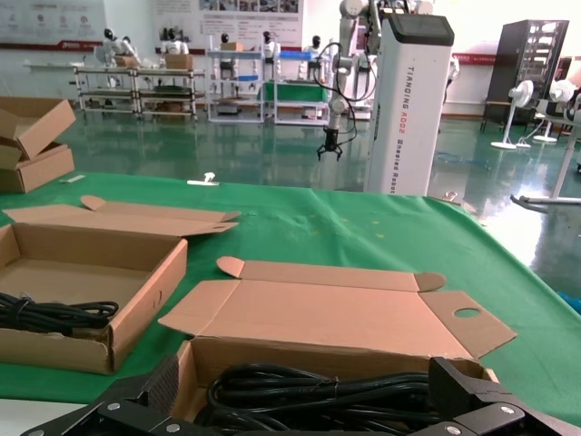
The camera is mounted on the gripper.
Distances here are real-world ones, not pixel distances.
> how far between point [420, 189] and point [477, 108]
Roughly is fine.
The segment joining point [420, 189] and point [477, 108] has a length of 4.5 meters.
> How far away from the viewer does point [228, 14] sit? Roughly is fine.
The estimated depth of point [228, 14] from the camera is 4.7 meters.
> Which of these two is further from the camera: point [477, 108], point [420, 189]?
Between point [477, 108] and point [420, 189], the greater distance from the camera belongs to point [477, 108].
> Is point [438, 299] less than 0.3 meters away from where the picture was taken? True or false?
False.
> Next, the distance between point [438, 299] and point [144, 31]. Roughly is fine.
A string stretched from point [438, 299] to point [144, 31] would measure 5.6 meters.
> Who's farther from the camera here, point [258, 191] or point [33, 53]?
Between point [258, 191] and point [33, 53], the object deeper in the scene is point [33, 53].
